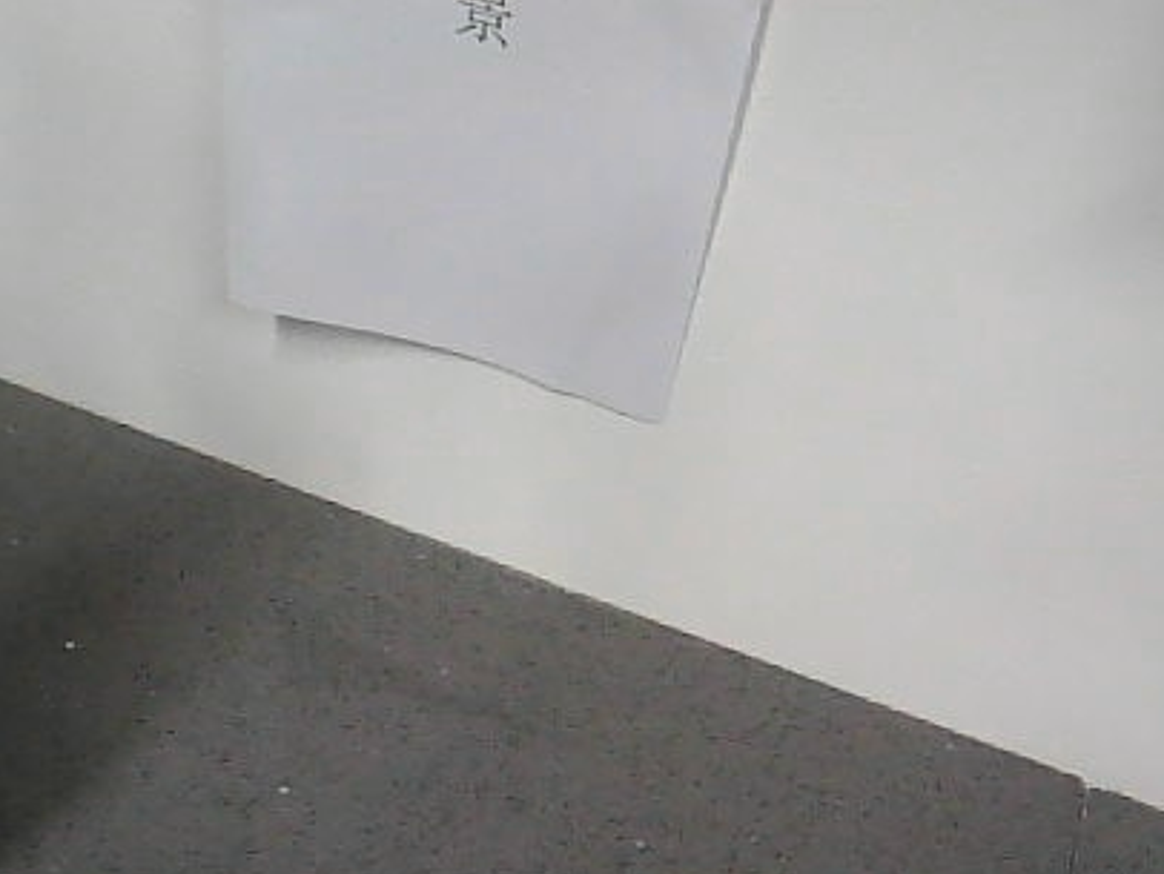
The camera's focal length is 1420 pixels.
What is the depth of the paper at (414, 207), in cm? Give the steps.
Real size: about 21.4 cm
Endpoints: (230, 207), (715, 207)
Size in pixels = 715 - 230 = 485 px
Distance = focal length * real size / size in pixels = 1420 * 21.4 / 485 = 62.7 cm
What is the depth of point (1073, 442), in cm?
57.7
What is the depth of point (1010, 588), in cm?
63.0
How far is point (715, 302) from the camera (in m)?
0.594
